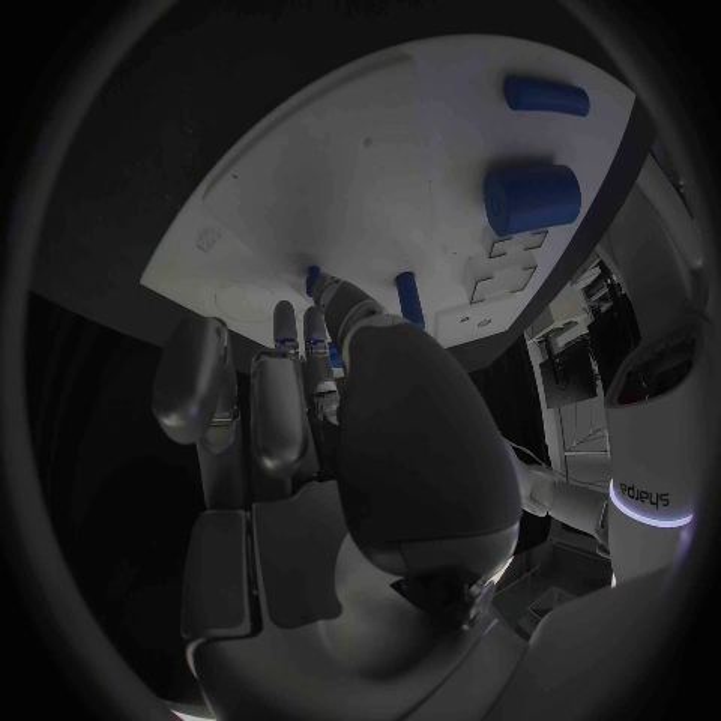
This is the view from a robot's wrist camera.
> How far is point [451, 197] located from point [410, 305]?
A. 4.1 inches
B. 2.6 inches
B.
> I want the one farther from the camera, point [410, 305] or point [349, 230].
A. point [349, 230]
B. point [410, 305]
B.
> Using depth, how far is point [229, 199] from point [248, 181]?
0.5 inches
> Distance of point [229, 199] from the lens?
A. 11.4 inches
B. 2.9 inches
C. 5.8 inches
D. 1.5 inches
B.
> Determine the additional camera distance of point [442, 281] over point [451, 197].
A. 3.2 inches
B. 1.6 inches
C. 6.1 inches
A.
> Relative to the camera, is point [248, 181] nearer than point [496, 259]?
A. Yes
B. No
A.
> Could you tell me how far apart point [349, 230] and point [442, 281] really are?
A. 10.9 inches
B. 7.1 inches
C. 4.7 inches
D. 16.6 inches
C.
